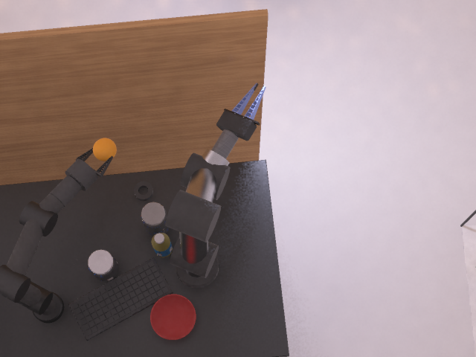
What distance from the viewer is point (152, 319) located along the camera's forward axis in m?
2.49

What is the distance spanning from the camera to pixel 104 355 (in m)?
2.48

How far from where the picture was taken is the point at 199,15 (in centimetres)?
217.9

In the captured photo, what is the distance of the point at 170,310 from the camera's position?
2.52 m

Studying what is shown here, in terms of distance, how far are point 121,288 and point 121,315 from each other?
0.282 ft

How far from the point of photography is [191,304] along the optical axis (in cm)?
249.6

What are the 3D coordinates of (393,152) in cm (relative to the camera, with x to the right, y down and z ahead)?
(65.9, -11.2, 342.1)

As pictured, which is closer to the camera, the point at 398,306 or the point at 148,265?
the point at 148,265

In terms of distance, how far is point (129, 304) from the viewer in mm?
2515

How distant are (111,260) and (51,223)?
299 mm

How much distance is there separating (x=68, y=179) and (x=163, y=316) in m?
0.56

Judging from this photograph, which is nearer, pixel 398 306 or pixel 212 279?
pixel 212 279

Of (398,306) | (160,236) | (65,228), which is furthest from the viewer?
(398,306)

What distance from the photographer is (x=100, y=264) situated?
2466 millimetres

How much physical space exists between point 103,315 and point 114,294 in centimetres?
7.3

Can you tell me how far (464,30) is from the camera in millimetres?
3599

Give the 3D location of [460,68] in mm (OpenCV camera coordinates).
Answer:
(972, -484, 3542)
